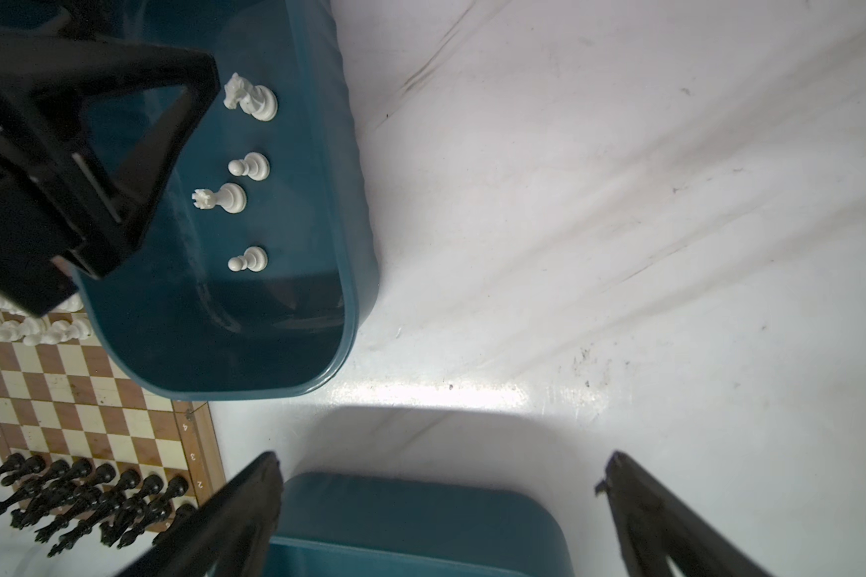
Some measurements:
### Must the jaws be moved left so they line up with the square wooden chessboard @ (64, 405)? Return a boolean.
true

### How far does the hand have to reach forward to get level with the square wooden chessboard in cm?
15.1

